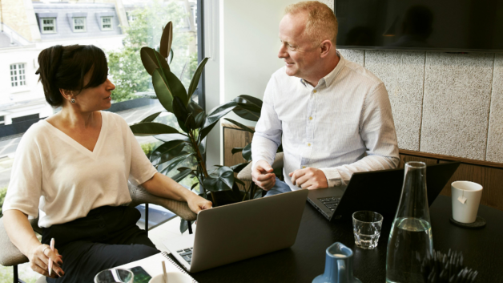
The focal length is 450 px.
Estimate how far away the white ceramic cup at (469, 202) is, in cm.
133.5
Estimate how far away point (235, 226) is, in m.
1.08
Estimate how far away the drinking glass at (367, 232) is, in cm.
118.8
